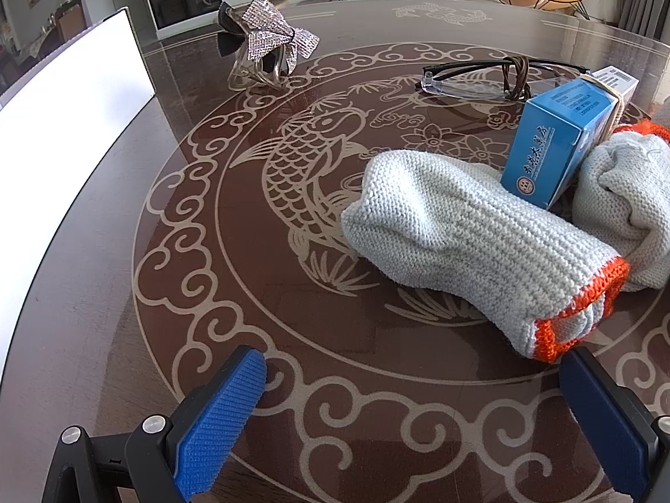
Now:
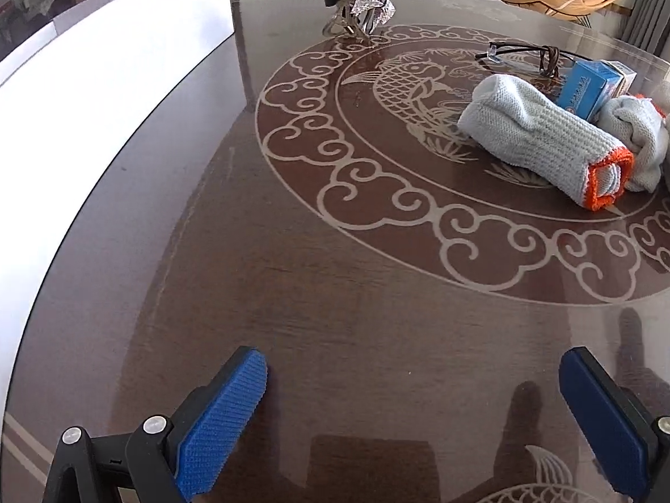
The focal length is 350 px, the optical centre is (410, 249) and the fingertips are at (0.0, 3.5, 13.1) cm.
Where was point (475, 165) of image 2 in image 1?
[372, 297]
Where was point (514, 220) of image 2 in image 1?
[416, 398]
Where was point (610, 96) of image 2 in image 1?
[595, 143]
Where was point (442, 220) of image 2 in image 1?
[307, 406]
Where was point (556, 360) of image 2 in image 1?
out of view
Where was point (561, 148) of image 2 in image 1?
[495, 278]
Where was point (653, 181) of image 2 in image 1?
[663, 274]
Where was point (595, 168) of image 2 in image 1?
[550, 321]
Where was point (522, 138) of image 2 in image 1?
[428, 263]
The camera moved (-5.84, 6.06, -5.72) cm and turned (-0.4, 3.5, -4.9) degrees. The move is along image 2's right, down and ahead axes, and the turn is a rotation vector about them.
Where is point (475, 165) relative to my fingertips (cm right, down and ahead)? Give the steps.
Same point in image 1: (372, 297)
Lens distortion: small
Without the rotation = (372, 297) rotated by (0.4, -3.5, 4.9) degrees = (346, 291)
Shift in x = 346 - 475 = -129 px
Pixels from centre = 346 - 410 = -64 px
Depth = (focal length * move right - pixels from centre * move ahead) / shift = (350 * (-5.84) - (-64) * (-5.72)) / (-129) = (-2044 - 366.08) / (-129) = -2410.08 / (-129) = 18.7 cm
Right of the camera ≈ 3.6 cm
Down from the camera ≈ -4.6 cm
From the fingertips = (right, down, depth) - fingertips = (3.6, -4.6, 18.7) - (0.0, 3.5, 13.1) = (3.6, -8.1, 5.6) cm
Between the fingers? no
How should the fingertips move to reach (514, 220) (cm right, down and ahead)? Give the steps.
Same point in image 1: (416, 398)
Lens distortion: small
Without the rotation = (416, 398) rotated by (0.4, -3.5, 4.9) degrees = (382, 394)
Shift in y = 394 - 220 = 174 px
Pixels from centre = 394 - 249 = 145 px
Depth = (focal length * move down - pixels from centre * move ahead) / shift = (350 * 6.06 - 145 * (-5.72)) / 174 = (2121 - (-829.4)) / 174 = 2950.4 / 174 = 17.0 cm
Right of the camera = (x - centre x) * depth / focal length = (514 - 410) * 17.0 / 350 = 5.1 cm
Down from the camera = (y - centre y) * depth / focal length = (220 - 249) * 17.0 / 350 = -1.4 cm
From the fingertips = (right, down, depth) - fingertips = (5.1, -1.4, 17.0) - (0.0, 3.5, 13.1) = (5.1, -4.9, 3.9) cm
Between the fingers? no
